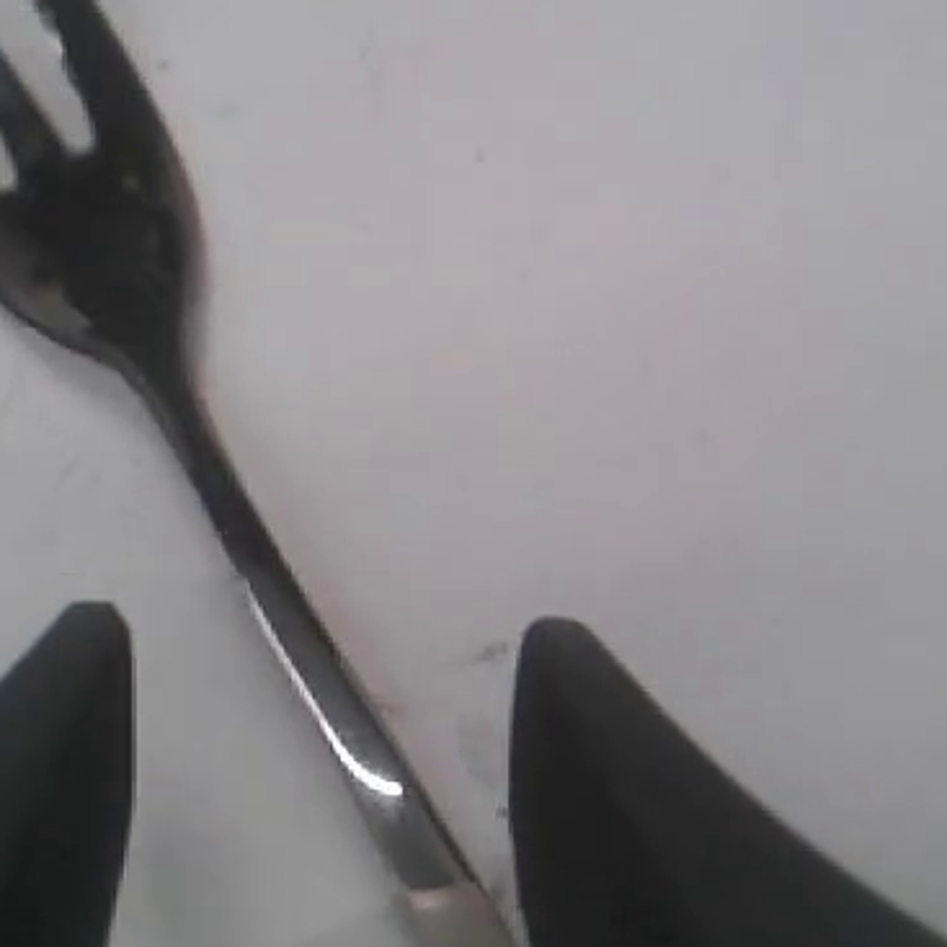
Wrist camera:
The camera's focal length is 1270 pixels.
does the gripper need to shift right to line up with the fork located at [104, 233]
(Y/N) N.
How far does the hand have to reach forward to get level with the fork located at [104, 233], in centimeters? 2.3 cm.
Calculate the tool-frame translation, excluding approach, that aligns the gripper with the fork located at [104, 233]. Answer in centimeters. Left by 2.3 cm; up by 4.6 cm.
